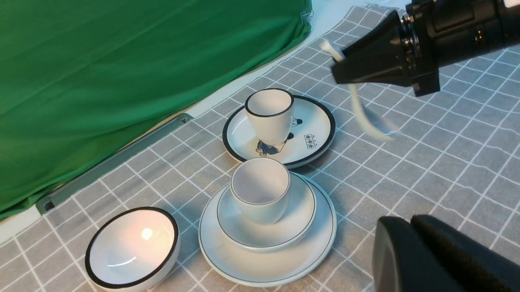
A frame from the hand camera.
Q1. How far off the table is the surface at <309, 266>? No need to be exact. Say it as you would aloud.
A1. two centimetres

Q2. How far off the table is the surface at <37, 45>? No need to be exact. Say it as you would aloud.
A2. twenty-one centimetres

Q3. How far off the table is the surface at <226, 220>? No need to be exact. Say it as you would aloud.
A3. four centimetres

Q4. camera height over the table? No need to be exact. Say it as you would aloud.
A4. forty-one centimetres

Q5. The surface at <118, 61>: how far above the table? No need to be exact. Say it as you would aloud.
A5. fourteen centimetres

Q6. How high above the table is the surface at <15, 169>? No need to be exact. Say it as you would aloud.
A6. six centimetres

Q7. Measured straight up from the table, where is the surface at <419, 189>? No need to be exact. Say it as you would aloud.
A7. zero centimetres

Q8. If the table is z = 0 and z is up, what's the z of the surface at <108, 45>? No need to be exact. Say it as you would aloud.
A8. seventeen centimetres

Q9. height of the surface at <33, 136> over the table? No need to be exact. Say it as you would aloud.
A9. nine centimetres

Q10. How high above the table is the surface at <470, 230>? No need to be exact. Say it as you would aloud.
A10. zero centimetres

